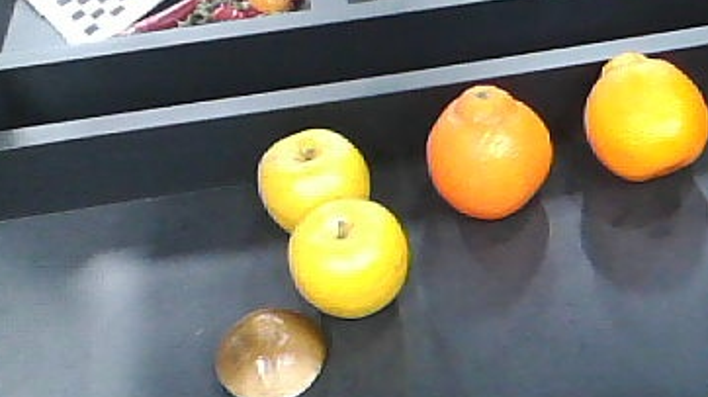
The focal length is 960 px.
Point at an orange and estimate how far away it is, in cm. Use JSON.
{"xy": [646, 112], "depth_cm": 68.9}
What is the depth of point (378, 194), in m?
0.760
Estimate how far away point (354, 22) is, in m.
0.801
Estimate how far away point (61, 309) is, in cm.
69.8
